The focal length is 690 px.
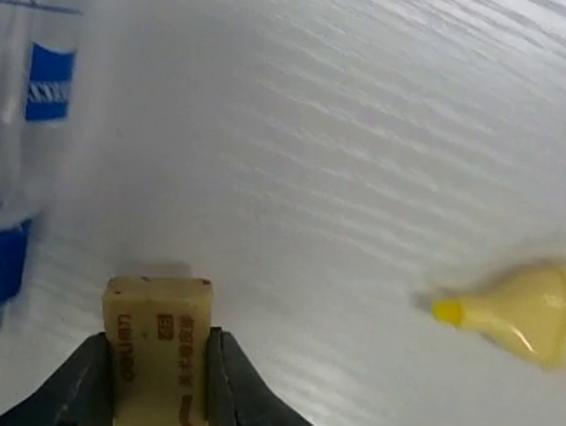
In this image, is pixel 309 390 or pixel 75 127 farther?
pixel 309 390

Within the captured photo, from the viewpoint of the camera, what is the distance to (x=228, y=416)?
9.6 cm

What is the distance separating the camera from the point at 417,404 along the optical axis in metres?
0.167

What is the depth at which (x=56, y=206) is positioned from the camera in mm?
147

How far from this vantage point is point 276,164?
0.486 feet

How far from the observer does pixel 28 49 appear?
0.116 m

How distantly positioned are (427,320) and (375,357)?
0.015 meters

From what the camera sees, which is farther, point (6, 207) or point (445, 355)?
point (445, 355)

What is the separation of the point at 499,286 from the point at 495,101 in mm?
40

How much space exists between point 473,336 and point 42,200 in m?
0.101

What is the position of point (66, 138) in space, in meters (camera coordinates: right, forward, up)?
(-0.046, 0.143, 0.016)

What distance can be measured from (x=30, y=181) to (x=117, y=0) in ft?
0.132

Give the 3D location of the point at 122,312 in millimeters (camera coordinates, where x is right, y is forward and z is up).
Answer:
(-32, 133, -20)

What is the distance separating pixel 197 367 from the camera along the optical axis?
13.8 cm

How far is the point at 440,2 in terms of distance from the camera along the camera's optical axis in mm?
141

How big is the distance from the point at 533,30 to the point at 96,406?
0.109m

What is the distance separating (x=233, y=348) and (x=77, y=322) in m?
0.046

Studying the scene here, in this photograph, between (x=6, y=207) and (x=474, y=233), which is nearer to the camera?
(x=6, y=207)

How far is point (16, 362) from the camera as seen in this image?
15.8 cm

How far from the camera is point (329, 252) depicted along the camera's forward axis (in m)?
0.155

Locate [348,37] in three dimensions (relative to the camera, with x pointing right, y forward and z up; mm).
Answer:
(12, 142, 35)
